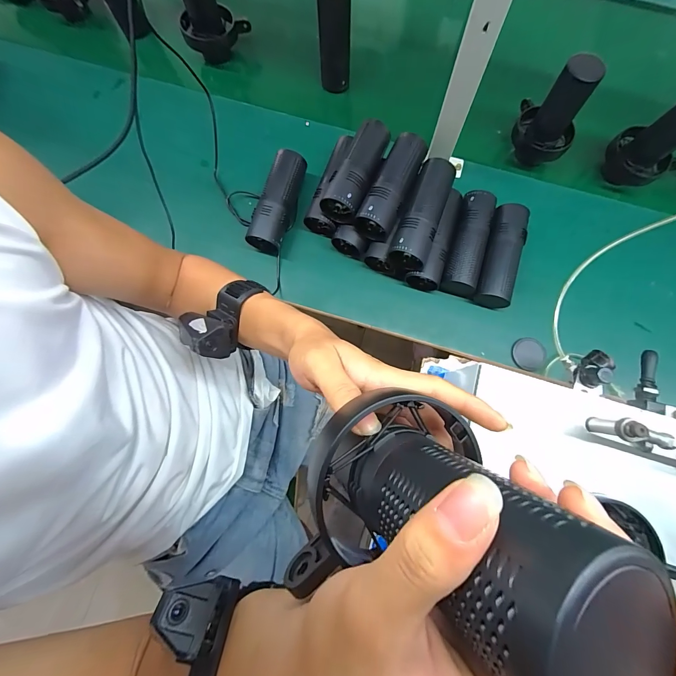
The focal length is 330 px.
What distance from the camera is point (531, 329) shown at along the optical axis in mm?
508

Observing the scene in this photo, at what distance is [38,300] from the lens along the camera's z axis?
0.716 ft

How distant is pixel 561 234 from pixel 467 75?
0.319 metres

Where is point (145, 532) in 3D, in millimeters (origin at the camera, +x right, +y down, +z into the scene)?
(-192, 194, 363)

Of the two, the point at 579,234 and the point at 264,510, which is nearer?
the point at 264,510

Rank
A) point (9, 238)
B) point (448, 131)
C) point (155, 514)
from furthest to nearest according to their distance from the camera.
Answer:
point (448, 131)
point (155, 514)
point (9, 238)

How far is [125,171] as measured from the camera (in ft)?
1.895

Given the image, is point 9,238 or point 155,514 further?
point 155,514

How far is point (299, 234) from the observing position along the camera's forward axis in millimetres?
564

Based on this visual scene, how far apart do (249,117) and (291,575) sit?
716mm

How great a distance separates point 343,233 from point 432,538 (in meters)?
0.456

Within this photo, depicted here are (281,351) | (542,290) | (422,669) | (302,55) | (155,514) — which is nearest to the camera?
(422,669)

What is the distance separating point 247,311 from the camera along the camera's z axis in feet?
1.041

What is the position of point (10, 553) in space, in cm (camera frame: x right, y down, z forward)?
(-20.3, 13.2, 23.1)

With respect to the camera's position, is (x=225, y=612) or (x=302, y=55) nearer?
(x=225, y=612)

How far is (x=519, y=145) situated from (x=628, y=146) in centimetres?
18.2

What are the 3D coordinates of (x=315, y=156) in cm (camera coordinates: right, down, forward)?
(-3.9, -33.4, 59.2)

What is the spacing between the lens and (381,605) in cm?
11.0

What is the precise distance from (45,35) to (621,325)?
1307 millimetres

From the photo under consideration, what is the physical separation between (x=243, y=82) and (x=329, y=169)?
35.0 centimetres

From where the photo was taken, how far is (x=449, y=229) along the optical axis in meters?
0.509

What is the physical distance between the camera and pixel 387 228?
1.569 feet

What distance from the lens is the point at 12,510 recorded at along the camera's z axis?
221mm
